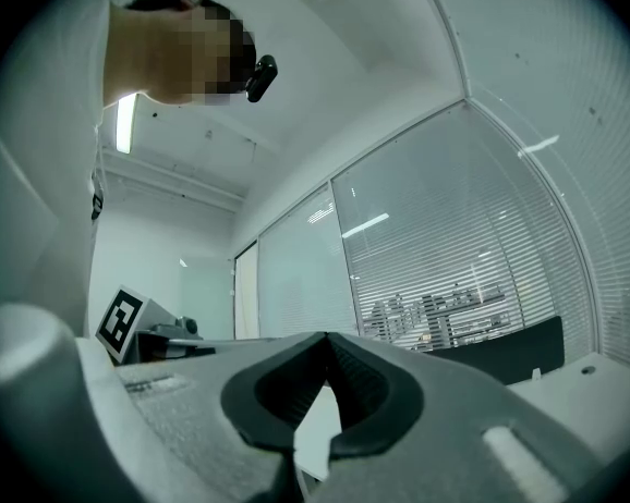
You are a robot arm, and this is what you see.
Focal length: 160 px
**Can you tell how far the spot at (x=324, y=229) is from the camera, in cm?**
135.9 centimetres.

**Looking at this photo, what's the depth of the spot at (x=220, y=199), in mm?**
2924 millimetres.

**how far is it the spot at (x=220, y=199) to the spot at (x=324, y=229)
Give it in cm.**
261.7 centimetres.

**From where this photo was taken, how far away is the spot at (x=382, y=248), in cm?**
96.5 centimetres.

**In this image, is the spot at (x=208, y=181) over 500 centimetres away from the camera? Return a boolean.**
False

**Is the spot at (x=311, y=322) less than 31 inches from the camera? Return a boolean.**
False

